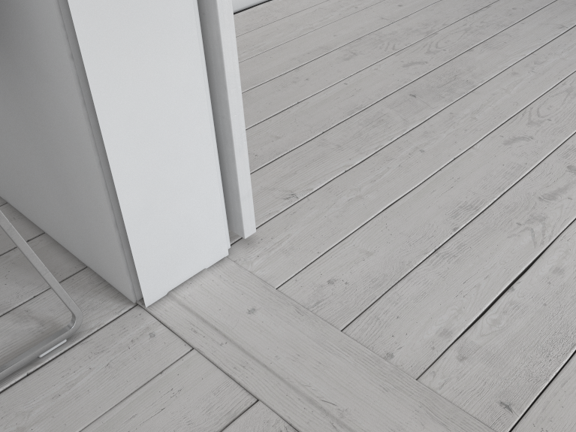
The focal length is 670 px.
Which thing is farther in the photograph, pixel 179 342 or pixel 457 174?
pixel 457 174

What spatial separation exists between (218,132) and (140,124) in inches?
8.3

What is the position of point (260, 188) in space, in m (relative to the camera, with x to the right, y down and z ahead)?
(-0.07, -0.07, 1.62)

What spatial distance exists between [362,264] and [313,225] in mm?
169

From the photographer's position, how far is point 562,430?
103 cm

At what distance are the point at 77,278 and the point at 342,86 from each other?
3.36 feet

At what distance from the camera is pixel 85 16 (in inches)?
38.6

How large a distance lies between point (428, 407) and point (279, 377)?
26cm

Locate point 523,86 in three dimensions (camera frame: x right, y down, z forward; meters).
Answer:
(0.71, -0.39, 1.98)

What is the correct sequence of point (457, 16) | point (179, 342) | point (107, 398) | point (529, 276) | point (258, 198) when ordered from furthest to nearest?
1. point (457, 16)
2. point (258, 198)
3. point (529, 276)
4. point (179, 342)
5. point (107, 398)

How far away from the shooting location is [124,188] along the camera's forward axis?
1.15 metres

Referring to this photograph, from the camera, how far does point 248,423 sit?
108 centimetres

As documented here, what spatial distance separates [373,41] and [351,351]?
141cm

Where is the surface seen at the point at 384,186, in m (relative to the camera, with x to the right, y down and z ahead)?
(0.23, -0.07, 1.60)

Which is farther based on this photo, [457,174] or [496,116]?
[496,116]

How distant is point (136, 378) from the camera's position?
118 centimetres

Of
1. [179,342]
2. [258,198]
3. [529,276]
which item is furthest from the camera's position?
[258,198]

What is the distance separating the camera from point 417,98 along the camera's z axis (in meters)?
1.96

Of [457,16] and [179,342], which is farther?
[457,16]

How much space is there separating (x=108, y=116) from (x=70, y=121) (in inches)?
3.6

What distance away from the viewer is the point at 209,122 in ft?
4.05

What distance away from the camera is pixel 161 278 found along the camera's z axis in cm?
131

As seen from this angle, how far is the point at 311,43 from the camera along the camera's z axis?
2.32m
